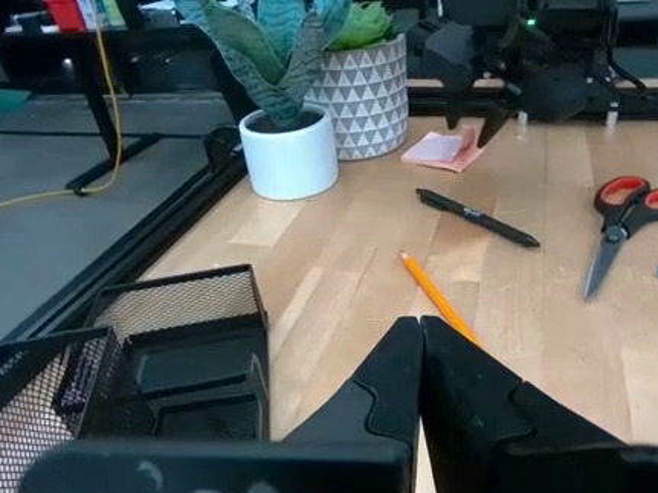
<question>Work out how far the surface at [438, 299] is from the camera's viewpoint. (in cm)</question>
<answer>36.5 centimetres</answer>
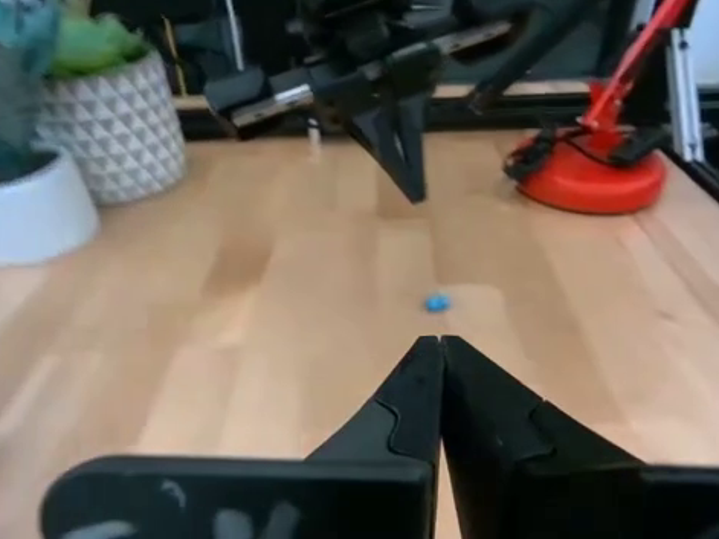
<question>Work out how far the surface at [406, 362] is from the camera's viewpoint. (in cm)</question>
<answer>8.6 centimetres</answer>
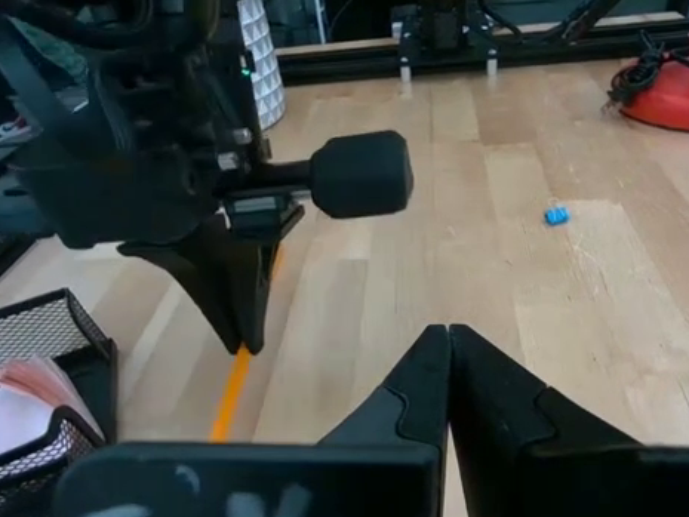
<question>Work out how far the surface at [27, 305] is from the camera's viewpoint. (in cm)</question>
<answer>28.2 centimetres</answer>
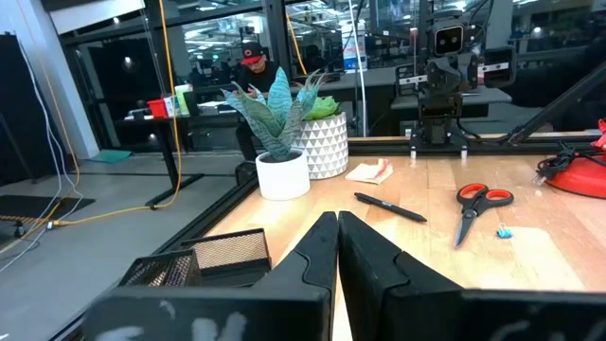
<question>Work out how far the surface at [66, 111] is from the camera's viewpoint. (in cm)</question>
<answer>397.9 centimetres</answer>
